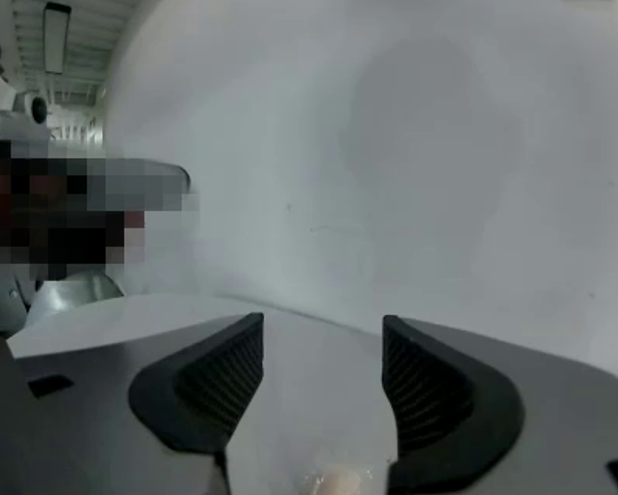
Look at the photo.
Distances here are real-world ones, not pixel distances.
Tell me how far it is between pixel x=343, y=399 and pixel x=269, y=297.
Around 0.316 m, point to point.
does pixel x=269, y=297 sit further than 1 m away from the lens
No
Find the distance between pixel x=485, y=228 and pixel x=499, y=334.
I get 0.162 m.
